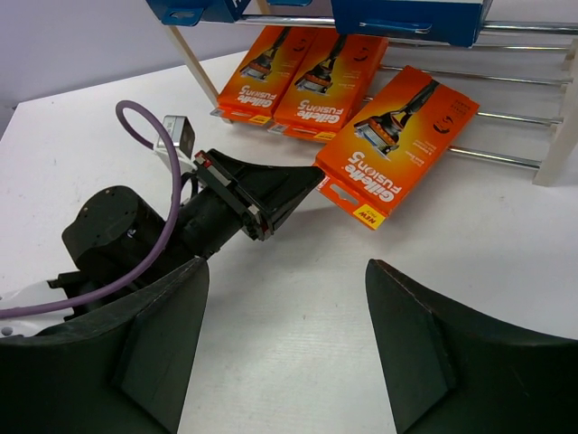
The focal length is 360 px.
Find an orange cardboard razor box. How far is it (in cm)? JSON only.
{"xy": [384, 151], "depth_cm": 38.1}
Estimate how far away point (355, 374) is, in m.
0.360
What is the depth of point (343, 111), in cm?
44.3
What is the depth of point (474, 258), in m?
0.375
